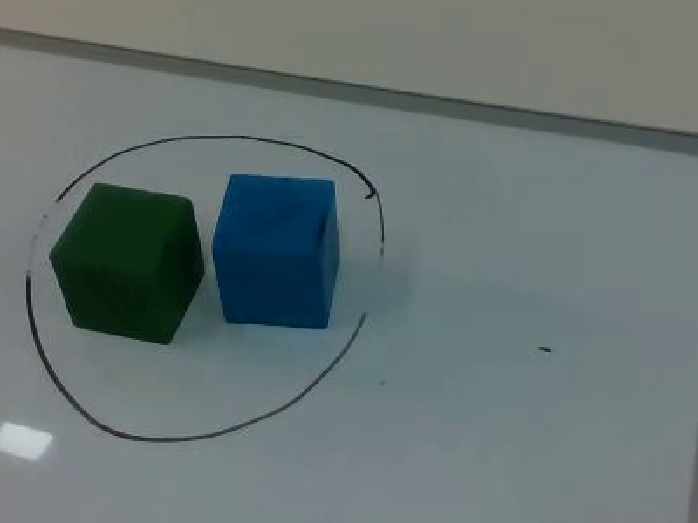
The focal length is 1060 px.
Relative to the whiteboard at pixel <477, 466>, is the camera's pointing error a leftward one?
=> yes
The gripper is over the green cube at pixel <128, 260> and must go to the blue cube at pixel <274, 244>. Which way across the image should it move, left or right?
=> right
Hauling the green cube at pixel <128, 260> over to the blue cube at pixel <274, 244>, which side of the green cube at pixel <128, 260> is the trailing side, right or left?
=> left
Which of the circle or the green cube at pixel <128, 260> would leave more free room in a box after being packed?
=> the green cube
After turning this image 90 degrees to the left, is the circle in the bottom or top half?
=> bottom
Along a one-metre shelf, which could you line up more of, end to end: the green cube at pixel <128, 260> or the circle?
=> the green cube
